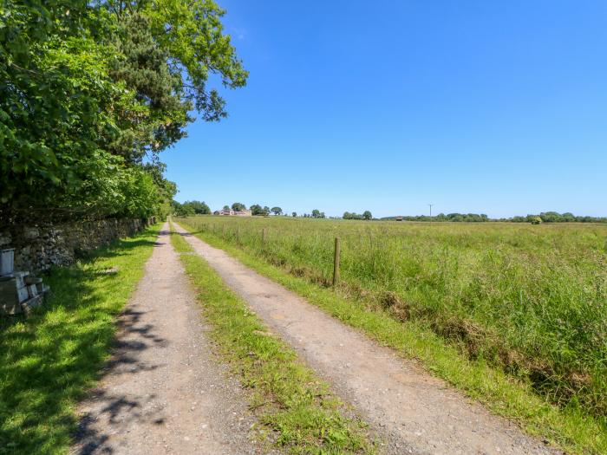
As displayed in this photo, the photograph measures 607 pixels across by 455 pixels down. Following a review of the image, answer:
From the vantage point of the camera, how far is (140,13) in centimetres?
1491

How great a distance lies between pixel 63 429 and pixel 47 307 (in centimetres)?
441

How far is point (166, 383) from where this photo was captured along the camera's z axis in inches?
145

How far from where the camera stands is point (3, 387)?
10.8 ft

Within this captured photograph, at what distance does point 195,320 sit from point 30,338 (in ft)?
8.40

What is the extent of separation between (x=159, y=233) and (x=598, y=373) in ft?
120

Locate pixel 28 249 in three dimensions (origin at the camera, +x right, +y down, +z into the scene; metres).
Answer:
(-7.70, 0.61, 7.90)

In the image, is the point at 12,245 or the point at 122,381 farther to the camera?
the point at 12,245

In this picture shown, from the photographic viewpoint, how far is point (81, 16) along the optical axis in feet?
14.5

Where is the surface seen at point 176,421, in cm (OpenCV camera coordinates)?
(-135, 206, 300)

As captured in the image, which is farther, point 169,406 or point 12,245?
point 12,245

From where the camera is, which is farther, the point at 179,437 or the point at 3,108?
the point at 3,108

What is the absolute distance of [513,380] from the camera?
398 centimetres

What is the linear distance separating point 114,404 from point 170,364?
96 centimetres

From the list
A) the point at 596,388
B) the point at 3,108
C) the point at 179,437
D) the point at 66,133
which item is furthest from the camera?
the point at 66,133

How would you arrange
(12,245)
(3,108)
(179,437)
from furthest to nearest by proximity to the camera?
1. (12,245)
2. (3,108)
3. (179,437)

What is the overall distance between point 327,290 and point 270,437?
18.1ft

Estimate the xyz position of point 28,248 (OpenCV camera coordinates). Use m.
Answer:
(-7.70, 0.58, 7.90)

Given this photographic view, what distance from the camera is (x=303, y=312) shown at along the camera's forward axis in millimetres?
6621

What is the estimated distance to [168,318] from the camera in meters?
6.04

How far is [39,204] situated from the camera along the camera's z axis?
299 inches

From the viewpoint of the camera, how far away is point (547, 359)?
410 centimetres

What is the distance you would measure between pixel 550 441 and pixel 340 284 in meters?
5.78
